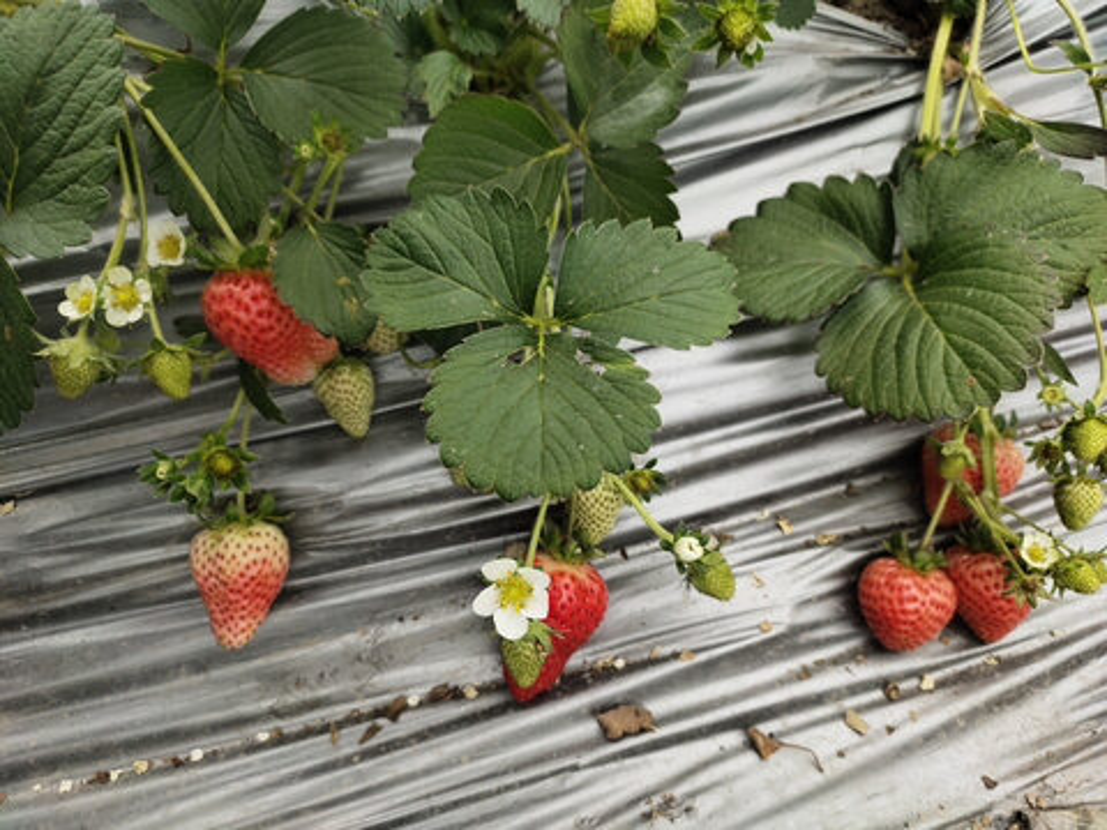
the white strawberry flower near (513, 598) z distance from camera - 14.1 in
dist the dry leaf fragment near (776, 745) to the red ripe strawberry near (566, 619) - 3.9 in
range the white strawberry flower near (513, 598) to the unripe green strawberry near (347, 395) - 3.5 in
